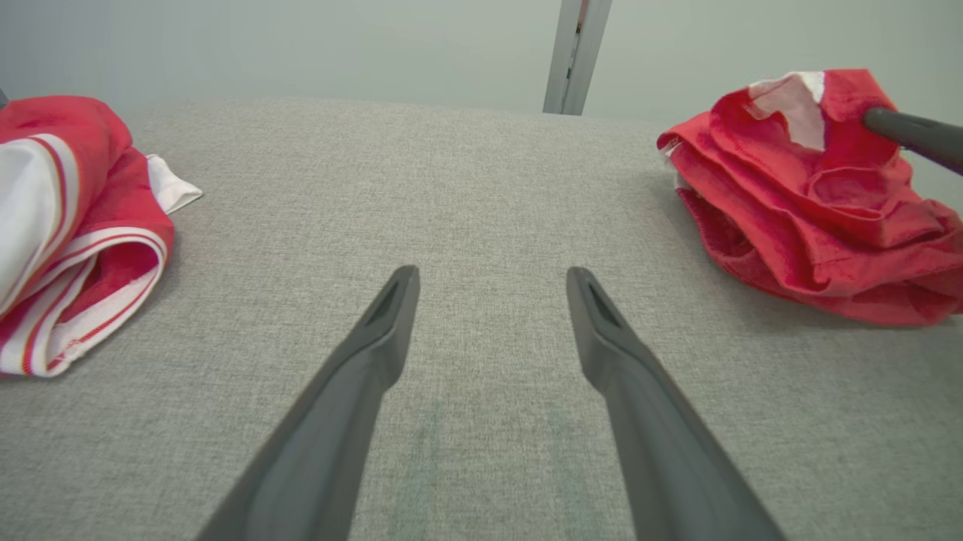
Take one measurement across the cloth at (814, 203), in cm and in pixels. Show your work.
Actual size ≈ 14.6 cm
Edges: (747, 87), (885, 324)
Size in pixels = √((885 − 747)² + (324 − 87)²) = 274 px
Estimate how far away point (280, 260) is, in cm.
18.9
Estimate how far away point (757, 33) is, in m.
0.582
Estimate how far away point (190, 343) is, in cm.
15.3
